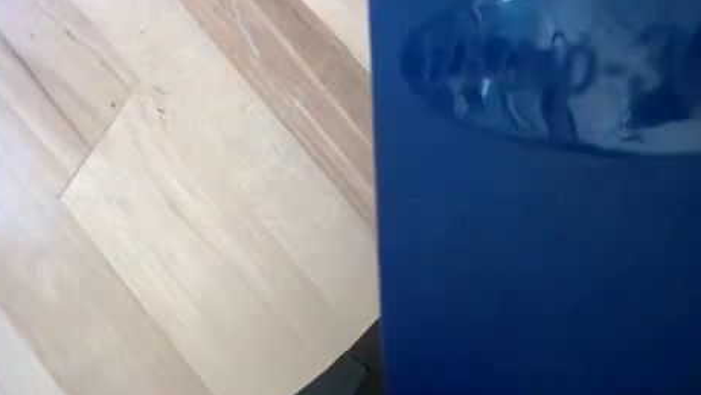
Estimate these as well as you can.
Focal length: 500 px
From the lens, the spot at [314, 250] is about 126 millimetres away.
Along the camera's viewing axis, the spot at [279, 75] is 125 millimetres out.
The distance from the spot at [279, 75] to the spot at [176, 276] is 65 millimetres.
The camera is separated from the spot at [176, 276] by 144 millimetres.
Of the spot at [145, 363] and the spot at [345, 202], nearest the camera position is the spot at [345, 202].
